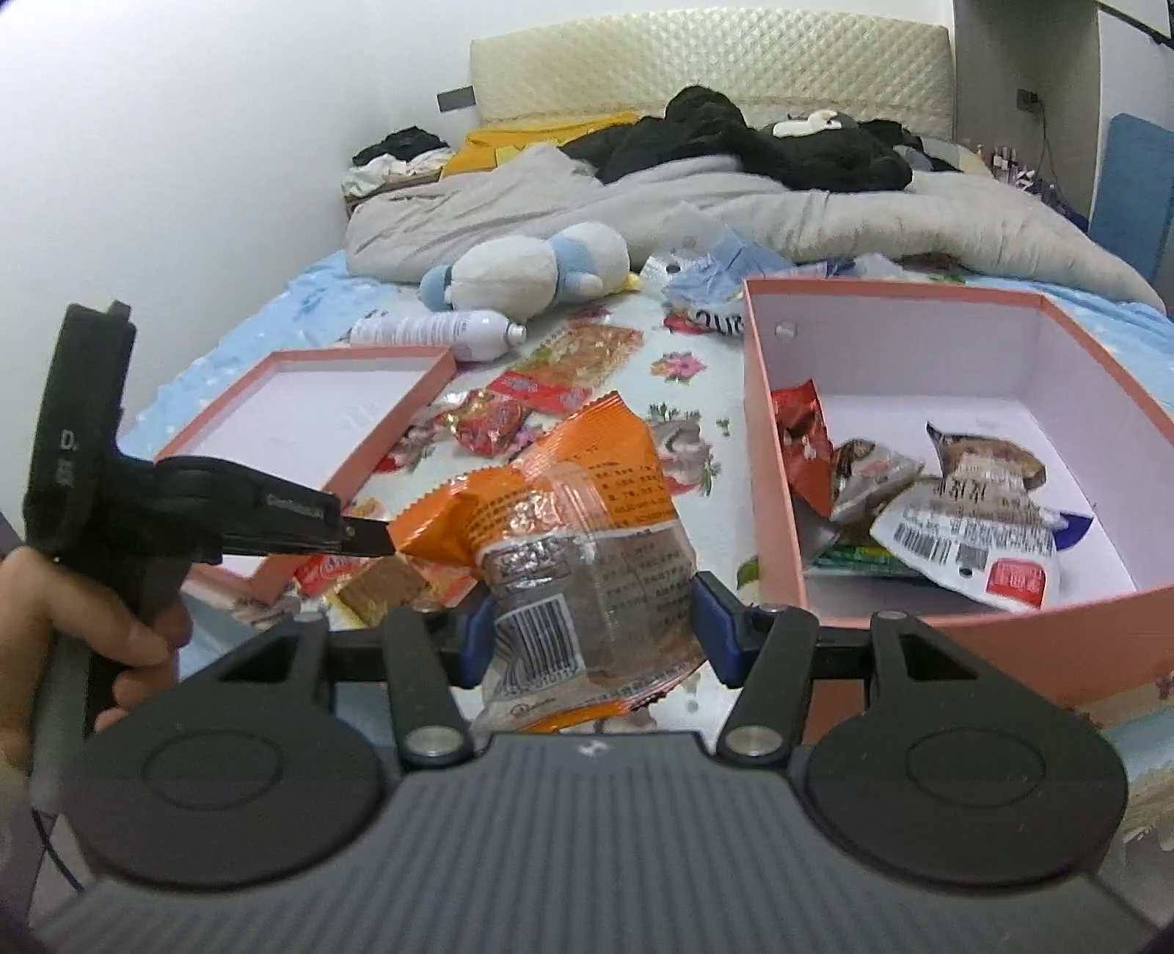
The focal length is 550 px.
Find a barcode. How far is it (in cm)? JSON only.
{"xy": [536, 637], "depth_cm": 11.6}
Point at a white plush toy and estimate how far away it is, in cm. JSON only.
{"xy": [515, 276], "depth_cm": 58.7}
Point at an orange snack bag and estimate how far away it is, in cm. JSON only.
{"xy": [577, 541], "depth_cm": 12.4}
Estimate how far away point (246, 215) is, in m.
1.347
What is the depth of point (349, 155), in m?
1.743
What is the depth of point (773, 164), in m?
0.829
